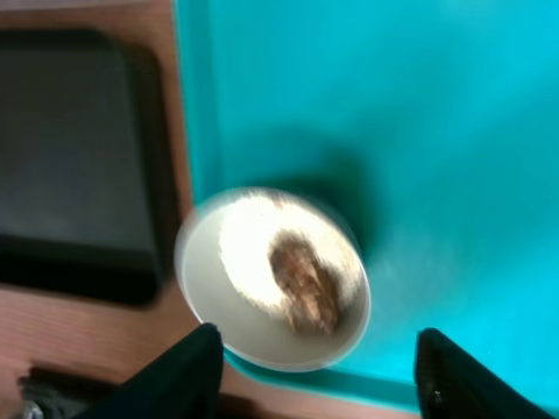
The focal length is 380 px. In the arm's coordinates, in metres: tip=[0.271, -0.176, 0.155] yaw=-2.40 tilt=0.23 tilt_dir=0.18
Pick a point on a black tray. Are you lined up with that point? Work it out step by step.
Black tray: pixel (61, 204)
Going straight down, the gripper lands at: (368, 184)
Gap right in the picture ≈ -0.244 m
Gap up in the picture ≈ -0.033 m
Picture right, in the arm's axes = (cos(yaw), sin(yaw)) = (cos(-2.40), sin(-2.40)) = (-0.737, -0.675)
Picture up, in the arm's axes = (-sin(yaw), cos(yaw)) = (0.675, -0.737)
Move = gap right × picture right + gap up × picture up = -0.244 × (-0.737, -0.675) + (-0.033) × (0.675, -0.737) = (0.158, 0.189) m
Goal = tip + move = (0.271, -0.176) + (0.158, 0.189) = (0.429, 0.013) m
Distance to move = √(0.158² + 0.189²) = 0.246 m
Lined up (within 0.02 m)? 0.246 ≥ 0.02, so no
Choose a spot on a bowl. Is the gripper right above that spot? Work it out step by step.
Bowl: pixel (257, 336)
Going straight down, the gripper lands at: (368, 184)
Gap right in the picture ≈ -0.069 m
Gap up in the picture ≈ -0.108 m
Picture right, in the arm's axes = (cos(yaw), sin(yaw)) = (cos(-2.40), sin(-2.40)) = (-0.737, -0.675)
Picture up, in the arm's axes = (-sin(yaw), cos(yaw)) = (0.675, -0.737)
Move = gap right × picture right + gap up × picture up = -0.069 × (-0.737, -0.675) + (-0.108) × (0.675, -0.737) = (-0.022, 0.126) m
Goal = tip + move = (0.271, -0.176) + (-0.022, 0.126) = (0.249, -0.050) m
Distance to move = √((-0.022)² + 0.126²) = 0.128 m
Lined up (within 0.02 m)? 0.128 ≥ 0.02, so no
